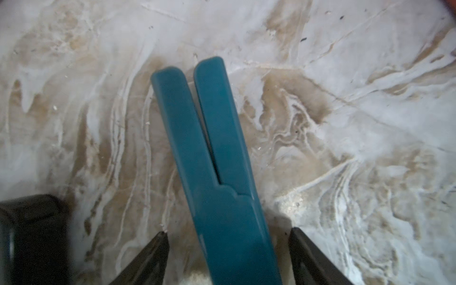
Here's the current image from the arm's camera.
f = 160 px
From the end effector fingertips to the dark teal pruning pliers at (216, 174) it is 4 centimeters.
